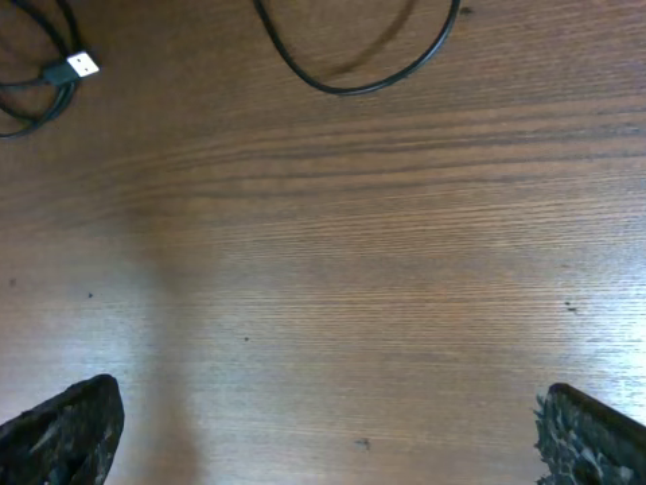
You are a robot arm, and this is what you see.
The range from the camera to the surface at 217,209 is 27.0 cm.
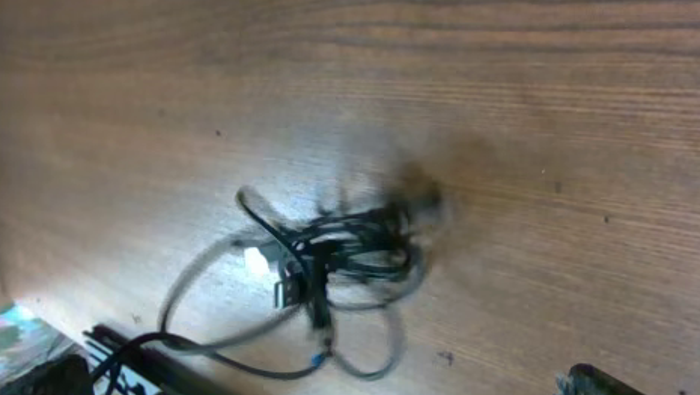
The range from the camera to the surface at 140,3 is 36.9 cm.
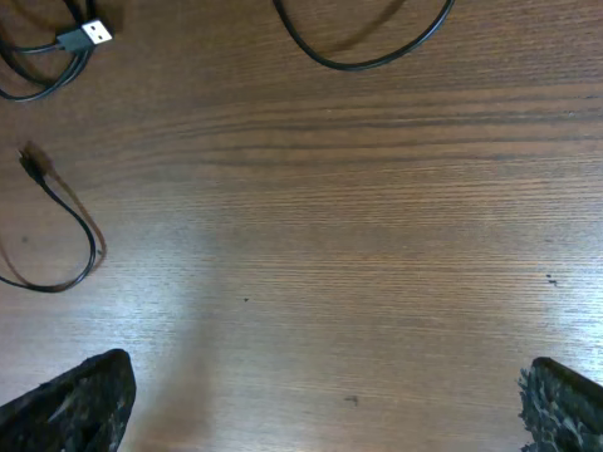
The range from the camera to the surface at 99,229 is 31.5 cm.
